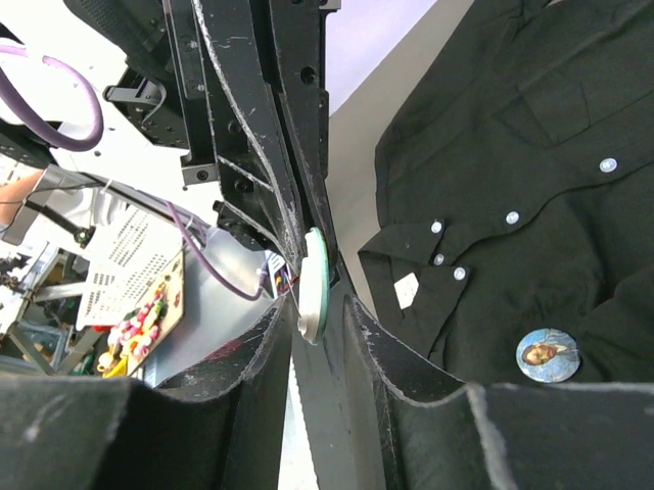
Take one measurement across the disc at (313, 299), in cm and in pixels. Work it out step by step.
True size ~ 4.2 cm
Endpoints: (312, 344), (315, 227)
Size in pixels = sqrt((315 - 312)**2 + (344 - 227)**2) = 117 px
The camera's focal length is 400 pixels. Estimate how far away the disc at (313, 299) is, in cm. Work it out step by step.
Distance = focal length * true size / size in pixels = 400 * 4.2 / 117 = 14.4 cm
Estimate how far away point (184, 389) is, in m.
0.067
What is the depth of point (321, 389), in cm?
44.3
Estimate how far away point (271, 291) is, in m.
0.601
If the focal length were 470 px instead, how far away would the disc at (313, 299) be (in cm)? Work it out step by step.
Distance = focal length * true size / size in pixels = 470 * 4.2 / 117 = 16.9 cm
